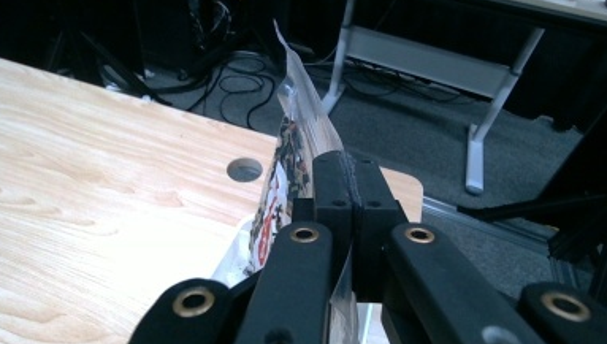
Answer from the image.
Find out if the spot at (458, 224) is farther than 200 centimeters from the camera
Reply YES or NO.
NO
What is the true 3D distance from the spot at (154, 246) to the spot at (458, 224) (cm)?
109.6 centimeters
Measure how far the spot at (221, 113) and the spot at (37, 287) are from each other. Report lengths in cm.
126.5 centimeters
